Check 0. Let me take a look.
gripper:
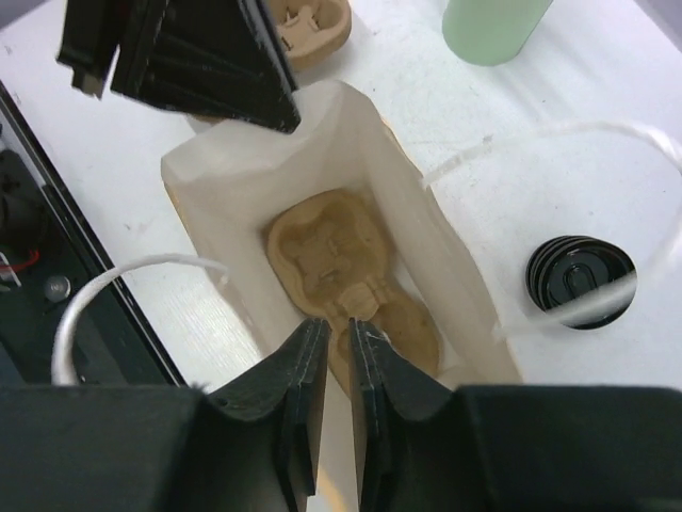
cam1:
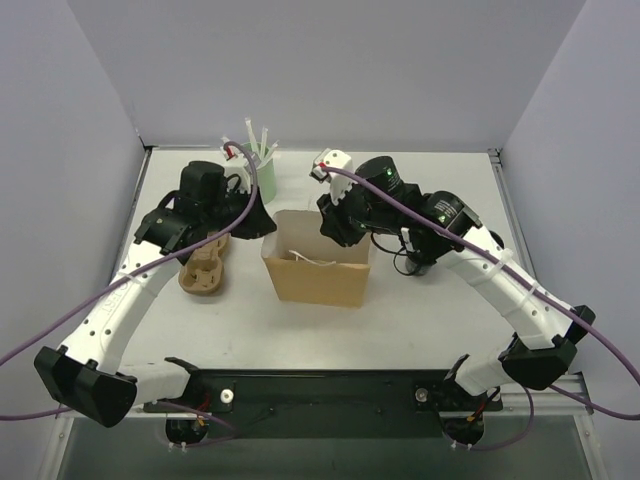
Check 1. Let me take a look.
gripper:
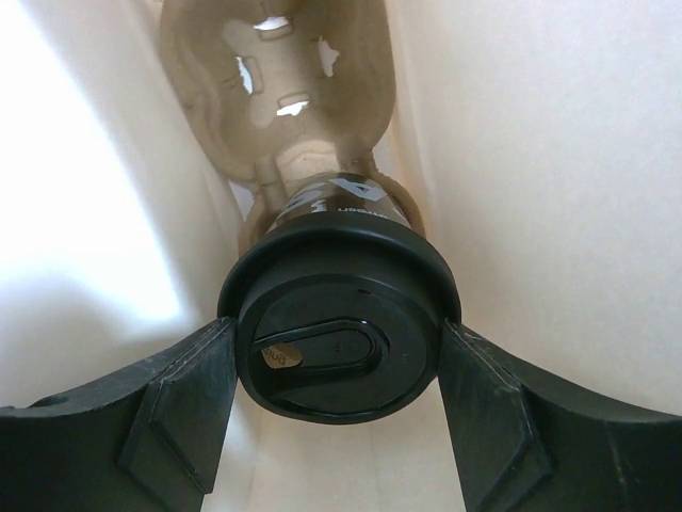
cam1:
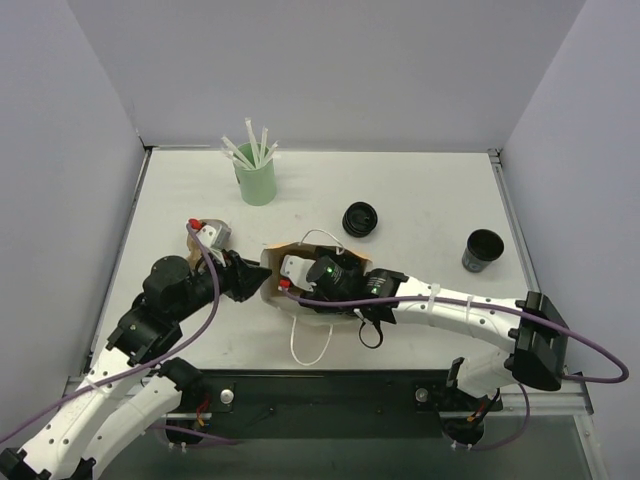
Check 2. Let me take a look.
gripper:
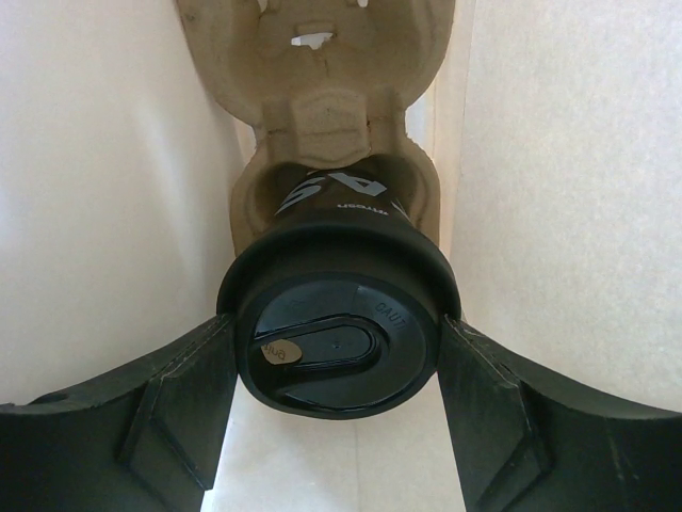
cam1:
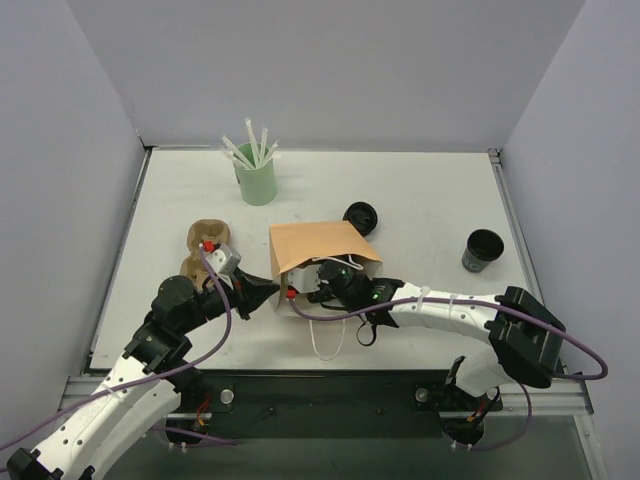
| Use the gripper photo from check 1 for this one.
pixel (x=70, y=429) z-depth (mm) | 60 |
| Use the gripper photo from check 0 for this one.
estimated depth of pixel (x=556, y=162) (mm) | 484 |
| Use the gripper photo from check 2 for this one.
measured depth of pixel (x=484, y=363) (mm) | 105 |
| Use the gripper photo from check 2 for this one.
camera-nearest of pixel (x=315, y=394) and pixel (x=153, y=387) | pixel (x=153, y=387) |
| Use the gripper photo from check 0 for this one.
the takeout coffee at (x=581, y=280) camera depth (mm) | 418 |
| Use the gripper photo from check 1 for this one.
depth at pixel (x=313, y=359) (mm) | 145 |
